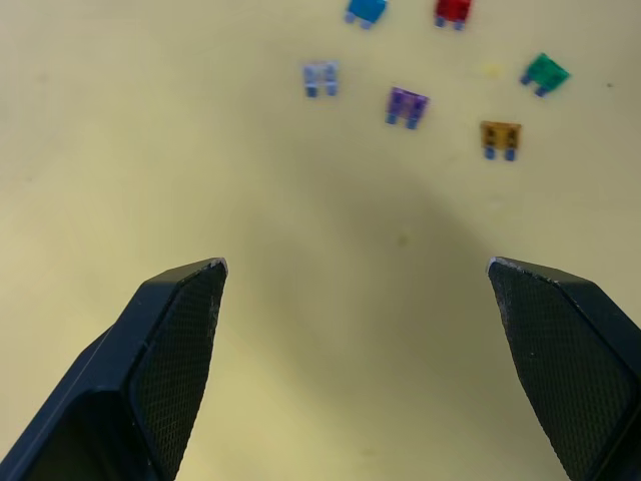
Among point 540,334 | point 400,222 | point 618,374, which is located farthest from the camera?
point 400,222

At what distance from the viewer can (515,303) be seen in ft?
0.30

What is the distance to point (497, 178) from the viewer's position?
19.8 centimetres

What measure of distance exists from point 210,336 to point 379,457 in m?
0.09

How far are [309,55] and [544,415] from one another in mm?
197

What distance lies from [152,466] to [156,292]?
2.9 centimetres

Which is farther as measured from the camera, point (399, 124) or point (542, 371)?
point (399, 124)

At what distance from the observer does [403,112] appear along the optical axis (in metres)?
0.21

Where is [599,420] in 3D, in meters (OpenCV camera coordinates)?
(0.045, 0.030, 0.062)

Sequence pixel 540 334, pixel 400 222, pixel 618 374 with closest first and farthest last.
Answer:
pixel 618 374, pixel 540 334, pixel 400 222

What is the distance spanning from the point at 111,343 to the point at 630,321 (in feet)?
0.28

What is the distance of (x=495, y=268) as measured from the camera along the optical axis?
0.10 metres

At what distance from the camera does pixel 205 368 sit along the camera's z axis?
0.289ft

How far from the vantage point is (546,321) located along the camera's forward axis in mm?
78

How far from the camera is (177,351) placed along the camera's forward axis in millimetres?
70

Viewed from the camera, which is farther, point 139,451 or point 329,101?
point 329,101

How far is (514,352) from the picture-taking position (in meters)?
0.09

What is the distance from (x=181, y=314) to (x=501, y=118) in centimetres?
19.4

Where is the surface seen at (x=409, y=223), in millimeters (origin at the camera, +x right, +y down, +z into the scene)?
(44, -6, 191)

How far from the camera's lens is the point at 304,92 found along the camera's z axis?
0.685ft

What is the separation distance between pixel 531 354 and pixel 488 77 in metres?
0.17

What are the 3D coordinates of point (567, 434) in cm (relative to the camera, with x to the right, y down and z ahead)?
(4.5, 3.6, 7.0)
